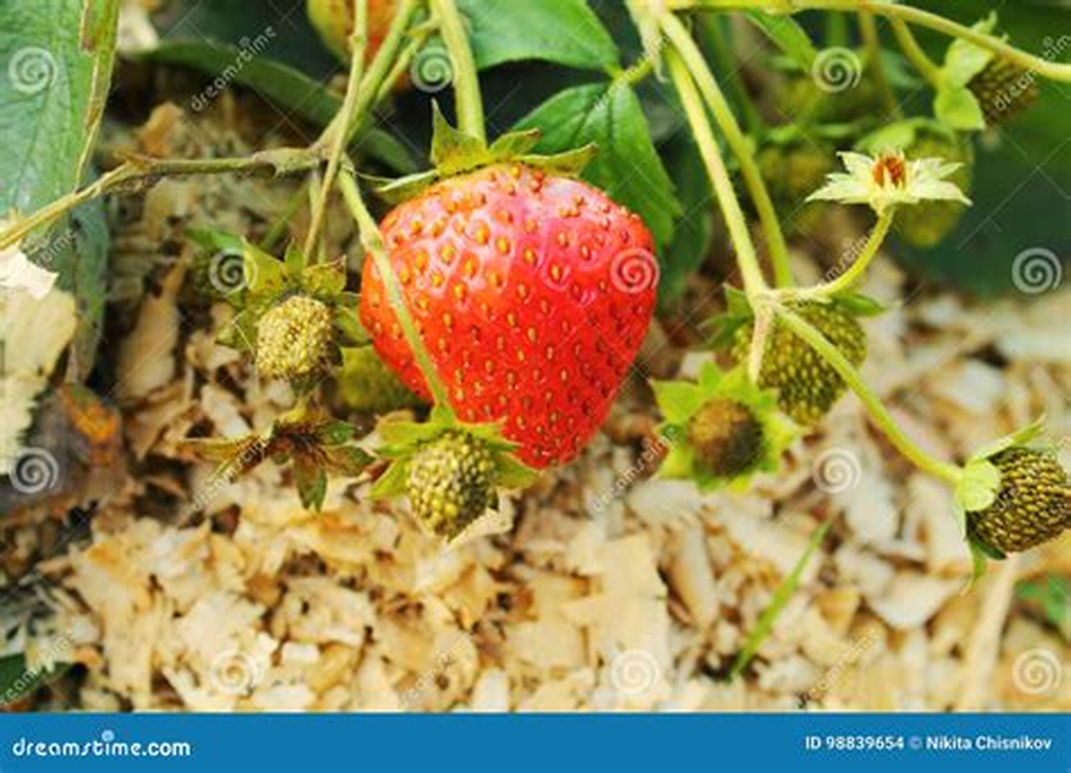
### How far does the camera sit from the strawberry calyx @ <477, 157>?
approximately 12.3 inches

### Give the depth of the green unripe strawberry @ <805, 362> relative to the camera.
approximately 12.8 inches

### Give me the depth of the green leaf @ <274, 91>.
approximately 14.5 inches

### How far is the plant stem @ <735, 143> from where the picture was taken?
approximately 12.8 inches

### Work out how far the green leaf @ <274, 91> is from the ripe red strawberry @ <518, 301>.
approximately 3.0 inches

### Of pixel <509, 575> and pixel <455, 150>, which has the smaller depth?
pixel <455, 150>

